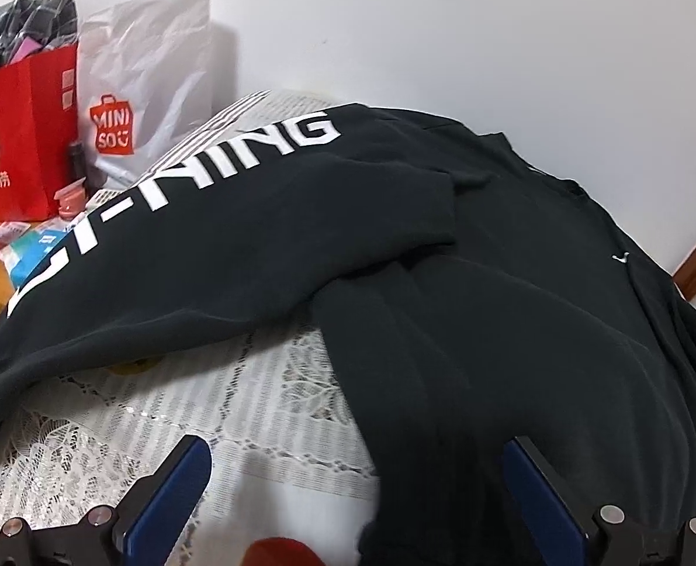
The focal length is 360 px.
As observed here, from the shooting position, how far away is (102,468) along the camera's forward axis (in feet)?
0.336

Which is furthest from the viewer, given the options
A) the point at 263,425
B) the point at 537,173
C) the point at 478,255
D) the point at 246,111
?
the point at 537,173

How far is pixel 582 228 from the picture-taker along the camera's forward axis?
0.395 metres

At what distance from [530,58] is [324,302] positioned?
47.7 cm

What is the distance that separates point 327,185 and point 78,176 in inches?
16.51

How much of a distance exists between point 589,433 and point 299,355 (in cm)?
16.5

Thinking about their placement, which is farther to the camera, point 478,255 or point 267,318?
point 478,255

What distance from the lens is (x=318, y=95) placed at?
481 millimetres

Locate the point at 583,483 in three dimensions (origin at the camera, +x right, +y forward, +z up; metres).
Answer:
(0.118, 0.130, -0.095)

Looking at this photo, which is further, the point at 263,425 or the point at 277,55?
the point at 277,55

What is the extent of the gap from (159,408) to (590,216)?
0.550m

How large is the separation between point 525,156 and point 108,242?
20.61 inches

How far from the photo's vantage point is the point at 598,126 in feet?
1.331

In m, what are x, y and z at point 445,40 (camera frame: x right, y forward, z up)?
(0.129, 0.404, 0.342)

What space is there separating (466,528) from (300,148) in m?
0.292

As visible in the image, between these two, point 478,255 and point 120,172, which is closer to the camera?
point 478,255

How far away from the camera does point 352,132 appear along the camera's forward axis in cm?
33.5

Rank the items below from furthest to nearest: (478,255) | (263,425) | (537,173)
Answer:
1. (537,173)
2. (478,255)
3. (263,425)

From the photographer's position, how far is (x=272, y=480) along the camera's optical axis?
122 millimetres

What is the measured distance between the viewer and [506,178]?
0.400m

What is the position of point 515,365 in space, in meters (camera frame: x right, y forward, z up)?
(0.089, 0.174, -0.042)

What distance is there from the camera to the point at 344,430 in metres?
0.146

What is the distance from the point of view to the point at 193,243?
19.0 centimetres
